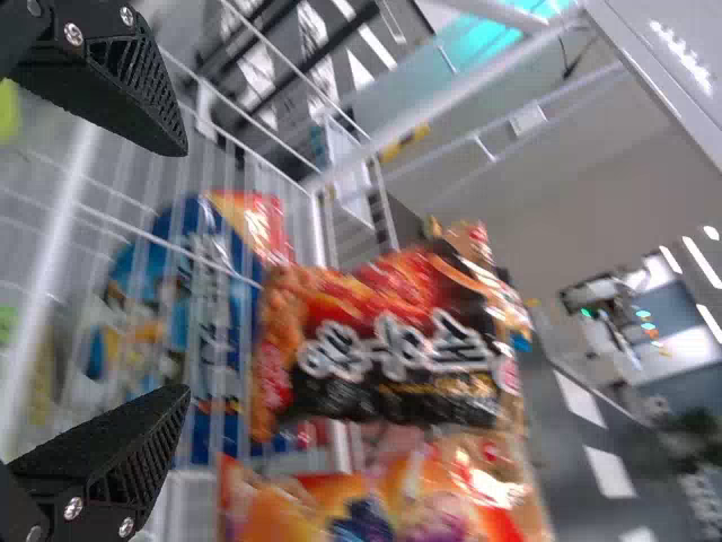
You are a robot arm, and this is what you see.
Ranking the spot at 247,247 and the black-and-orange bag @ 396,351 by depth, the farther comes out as the spot at 247,247.
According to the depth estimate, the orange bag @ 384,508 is 25.8 cm from the camera.
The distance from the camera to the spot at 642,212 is 165.7 cm.
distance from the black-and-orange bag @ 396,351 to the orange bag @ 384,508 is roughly 9.8 cm
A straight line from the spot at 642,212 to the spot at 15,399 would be 190.1 cm long.
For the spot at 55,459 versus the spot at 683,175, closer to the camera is the spot at 55,459.
